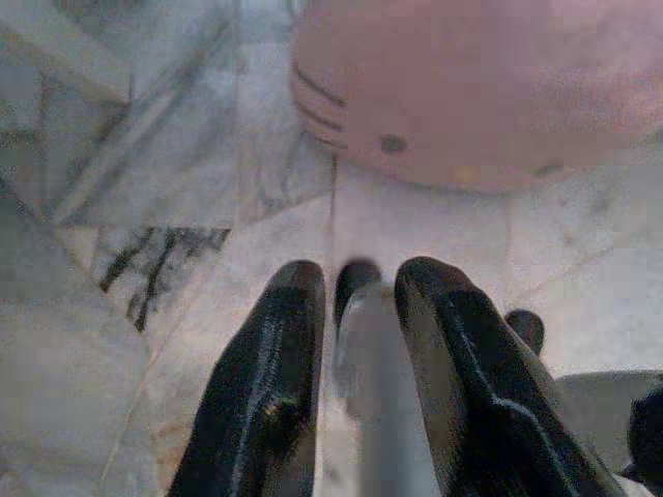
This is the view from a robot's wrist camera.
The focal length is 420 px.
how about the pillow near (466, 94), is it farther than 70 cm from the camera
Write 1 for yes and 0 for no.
0
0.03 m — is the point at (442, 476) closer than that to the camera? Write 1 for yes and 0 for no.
0
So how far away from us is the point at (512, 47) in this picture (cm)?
32.9 cm
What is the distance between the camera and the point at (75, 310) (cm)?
63.5 cm
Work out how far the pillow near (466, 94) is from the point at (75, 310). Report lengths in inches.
24.3 in
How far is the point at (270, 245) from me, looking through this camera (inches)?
24.8 in
